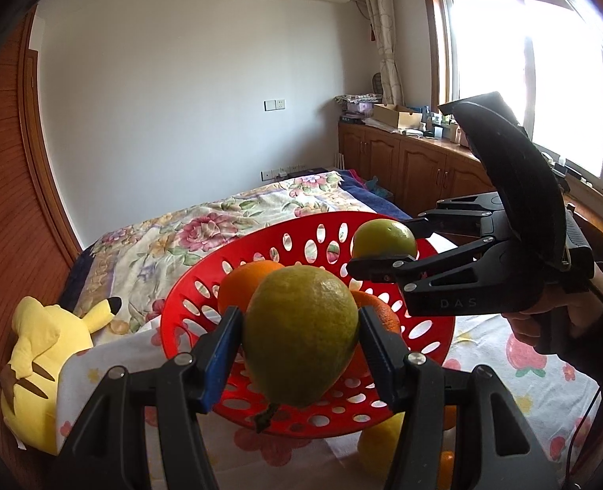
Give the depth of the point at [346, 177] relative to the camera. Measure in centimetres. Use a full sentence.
The point at [346, 177] appears at a camera distance of 134.4 cm.
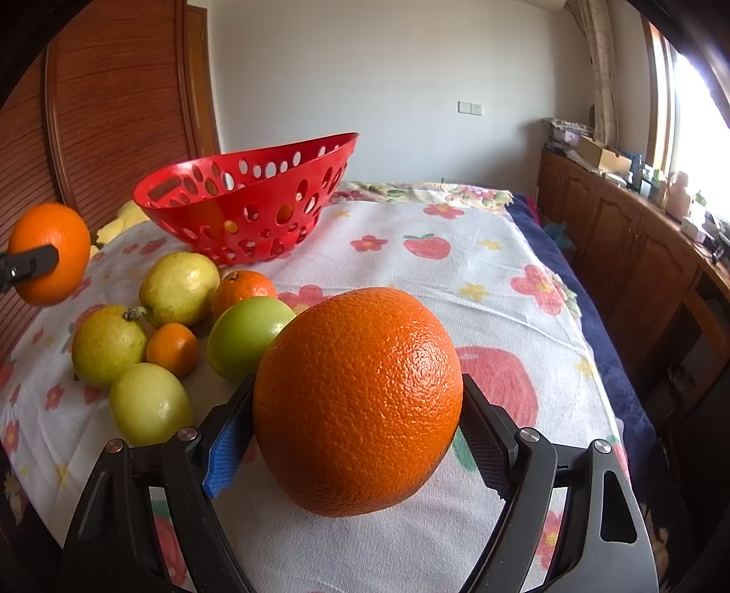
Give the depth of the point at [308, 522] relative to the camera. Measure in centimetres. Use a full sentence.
The point at [308, 522] appears at a camera distance of 9.5 cm.
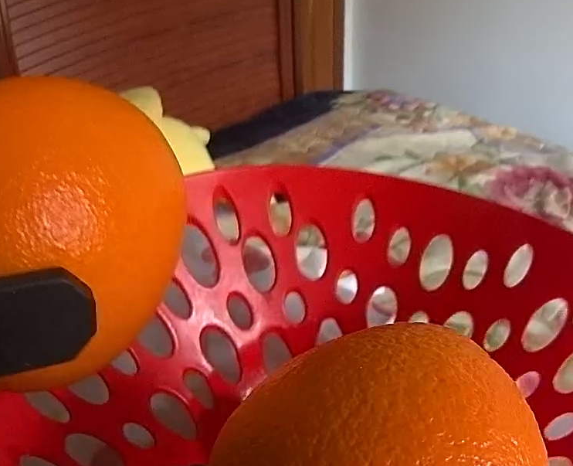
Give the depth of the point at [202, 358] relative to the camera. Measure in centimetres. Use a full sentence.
The point at [202, 358] appears at a camera distance of 21.2 cm.
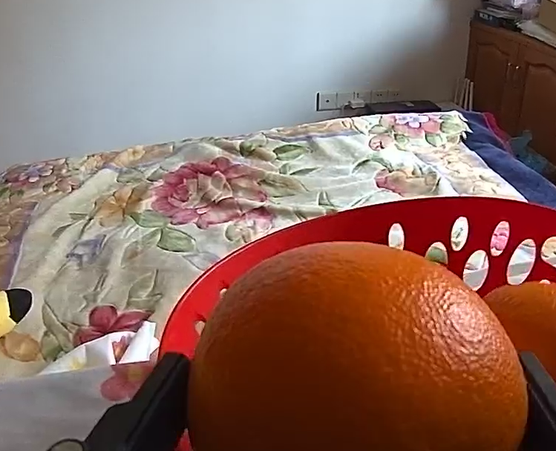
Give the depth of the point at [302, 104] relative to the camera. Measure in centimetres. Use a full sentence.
The point at [302, 104] appears at a camera distance of 202.9 cm.
